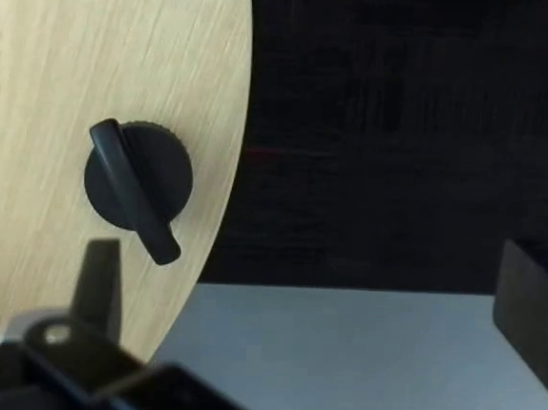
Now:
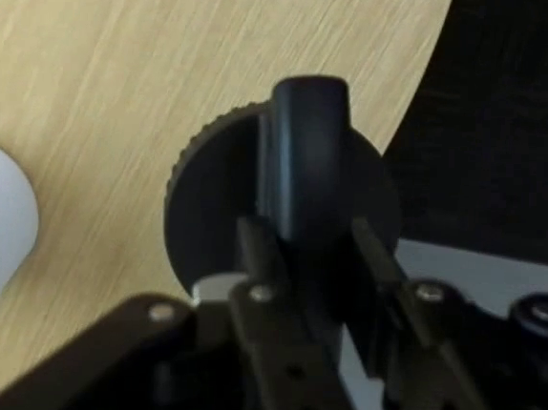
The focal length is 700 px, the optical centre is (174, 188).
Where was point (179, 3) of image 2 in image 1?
[41, 129]
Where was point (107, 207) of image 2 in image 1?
[7, 298]
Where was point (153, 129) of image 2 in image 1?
[35, 229]
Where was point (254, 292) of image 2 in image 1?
[50, 333]
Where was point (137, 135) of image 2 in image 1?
[23, 236]
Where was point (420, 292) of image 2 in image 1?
on the gripper
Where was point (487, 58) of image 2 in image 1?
[355, 117]
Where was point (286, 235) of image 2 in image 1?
moved
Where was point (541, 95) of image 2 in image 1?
[406, 143]
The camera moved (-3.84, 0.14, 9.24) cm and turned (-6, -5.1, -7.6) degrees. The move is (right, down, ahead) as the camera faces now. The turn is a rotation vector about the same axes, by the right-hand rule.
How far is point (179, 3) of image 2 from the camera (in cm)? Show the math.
In image 1: (41, 129)
Lens distortion: small
Corrected for the turn = (41, 129) rotated by (6, 5.1, 7.6) degrees = (117, 42)
Parallax in x = 117 - 179 = -62 px
Pixels from centre = 117 - 174 = -57 px
Depth = (focal length × move right - pixels from centre × move ahead) / parallax = (700 × (-3.84) - (-57) × 9.24) / (-62) = (-2688 - (-526.68)) / (-62) = -2161.32 / (-62) = 34.9 cm
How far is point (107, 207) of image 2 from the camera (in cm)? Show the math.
In image 1: (7, 298)
Lens distortion: small
Corrected for the turn = (7, 298) rotated by (6, 5.1, 7.6) degrees = (65, 204)
Parallax in x = 65 - 107 = -42 px
Pixels from centre = 65 - 174 = -109 px
Depth = (focal length × move right - pixels from centre × move ahead) / parallax = (700 × (-3.84) - (-109) × 9.24) / (-42) = (-2688 - (-1007.16)) / (-42) = -1680.84 / (-42) = 40.0 cm
